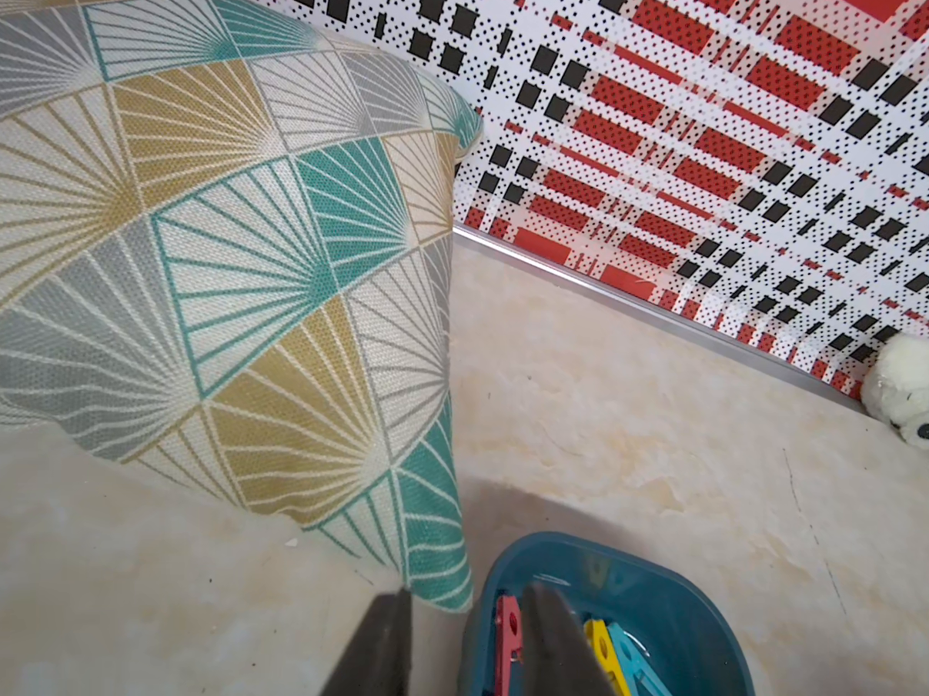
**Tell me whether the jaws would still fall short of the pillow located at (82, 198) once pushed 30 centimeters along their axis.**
Nope

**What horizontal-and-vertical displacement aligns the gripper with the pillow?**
15.0 centimeters to the left, 3.7 centimeters up

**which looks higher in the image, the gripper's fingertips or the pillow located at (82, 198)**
The pillow located at (82, 198)

